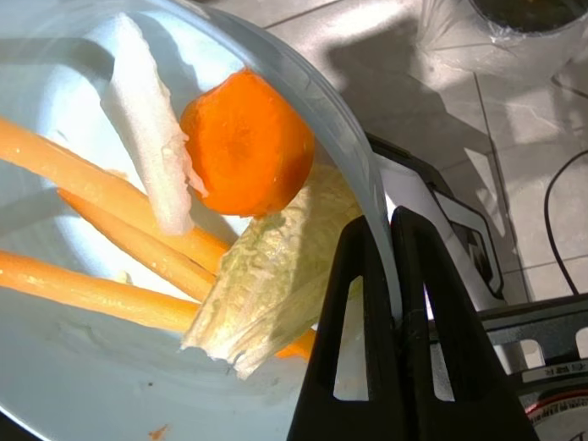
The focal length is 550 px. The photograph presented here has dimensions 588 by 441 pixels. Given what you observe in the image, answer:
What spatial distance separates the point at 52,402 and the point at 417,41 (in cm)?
93.5

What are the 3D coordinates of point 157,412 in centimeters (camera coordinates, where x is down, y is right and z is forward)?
(7.3, -5.1, 20.6)

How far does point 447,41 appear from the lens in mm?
714

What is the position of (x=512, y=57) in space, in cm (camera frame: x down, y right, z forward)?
(-21.4, 28.9, 70.1)

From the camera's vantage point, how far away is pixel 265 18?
1044 millimetres

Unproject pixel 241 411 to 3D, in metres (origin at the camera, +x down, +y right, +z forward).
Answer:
(0.073, -0.020, 0.206)

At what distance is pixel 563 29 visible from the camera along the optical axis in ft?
2.15

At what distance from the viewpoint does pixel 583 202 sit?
1005 mm

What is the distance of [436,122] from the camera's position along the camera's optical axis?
3.372 feet

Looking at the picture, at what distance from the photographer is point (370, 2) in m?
0.99

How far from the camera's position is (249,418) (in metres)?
0.20

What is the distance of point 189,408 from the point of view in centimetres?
20.9

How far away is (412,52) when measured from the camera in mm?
997

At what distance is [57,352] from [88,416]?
26 mm

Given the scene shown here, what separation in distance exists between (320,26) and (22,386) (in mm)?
943

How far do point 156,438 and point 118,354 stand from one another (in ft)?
0.12
